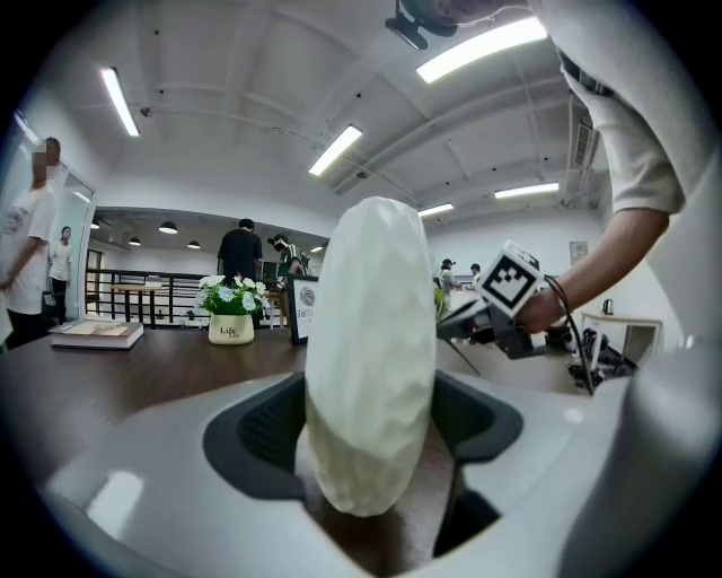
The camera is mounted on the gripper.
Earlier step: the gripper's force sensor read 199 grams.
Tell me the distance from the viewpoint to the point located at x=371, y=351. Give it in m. The distance from the camera to the point located at x=371, y=351 is 0.07 metres.
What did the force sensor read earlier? The force sensor read 199 grams.
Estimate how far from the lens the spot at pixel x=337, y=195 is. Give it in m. In this image, the depth of the spot at pixel x=337, y=195 is roughly 4.04 metres.
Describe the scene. A gripper with dark pads is around a tall, pale, textured object at a dark brown table. Flowers in a pale pot, a book and a framed sign are also on the table. Several people are in the bright room behind, and an arm at the right holds a device with a black and white marker cube.
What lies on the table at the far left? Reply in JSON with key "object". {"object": "book"}
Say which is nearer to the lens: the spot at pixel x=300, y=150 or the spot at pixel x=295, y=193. The spot at pixel x=300, y=150 and the spot at pixel x=295, y=193 differ in depth, and the closer of them is the spot at pixel x=300, y=150.
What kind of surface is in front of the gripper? It is a dark brown tabletop.
